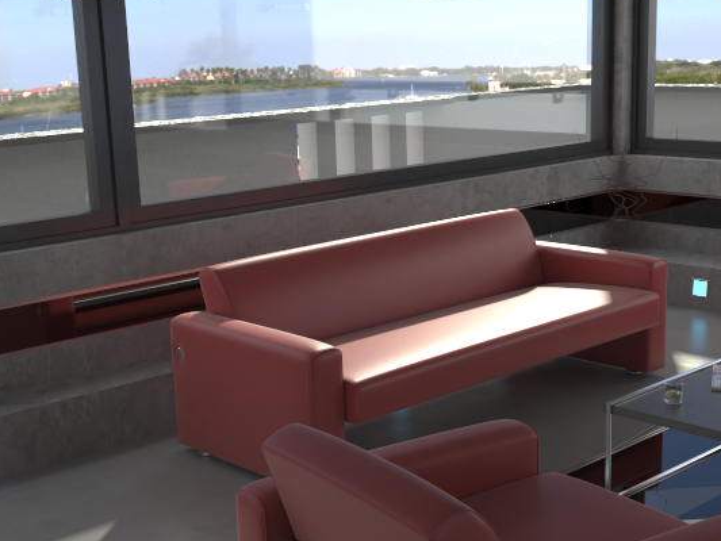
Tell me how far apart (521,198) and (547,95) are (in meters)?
0.82

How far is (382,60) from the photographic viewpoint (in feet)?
24.1

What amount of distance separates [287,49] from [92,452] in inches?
100

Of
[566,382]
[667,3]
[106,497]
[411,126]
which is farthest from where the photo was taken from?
[667,3]

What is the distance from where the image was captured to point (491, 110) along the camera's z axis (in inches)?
319

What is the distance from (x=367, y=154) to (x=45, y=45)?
222cm

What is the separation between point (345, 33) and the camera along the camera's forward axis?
7.13m

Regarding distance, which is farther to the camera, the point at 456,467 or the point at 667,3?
the point at 667,3

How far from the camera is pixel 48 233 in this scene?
590 centimetres

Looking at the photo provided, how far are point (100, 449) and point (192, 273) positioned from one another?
3.68ft

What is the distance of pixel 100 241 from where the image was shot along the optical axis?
599 centimetres

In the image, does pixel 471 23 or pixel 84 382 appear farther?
pixel 471 23

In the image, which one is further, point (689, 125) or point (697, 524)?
point (689, 125)

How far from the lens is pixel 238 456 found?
17.5 feet

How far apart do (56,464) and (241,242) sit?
1.65 meters

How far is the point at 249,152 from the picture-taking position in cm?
675

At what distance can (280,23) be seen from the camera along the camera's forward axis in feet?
22.3

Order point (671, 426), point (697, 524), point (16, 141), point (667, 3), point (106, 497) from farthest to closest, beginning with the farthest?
point (667, 3) > point (16, 141) > point (106, 497) > point (671, 426) > point (697, 524)

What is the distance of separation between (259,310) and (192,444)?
703mm

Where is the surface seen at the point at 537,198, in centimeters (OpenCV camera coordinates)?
(122, -50, 831)

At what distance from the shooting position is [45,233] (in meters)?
5.88

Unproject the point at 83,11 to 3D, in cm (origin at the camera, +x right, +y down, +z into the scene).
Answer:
(-135, -125, 589)

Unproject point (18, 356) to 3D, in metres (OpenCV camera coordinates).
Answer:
(-1.64, 0.41, 5.76)
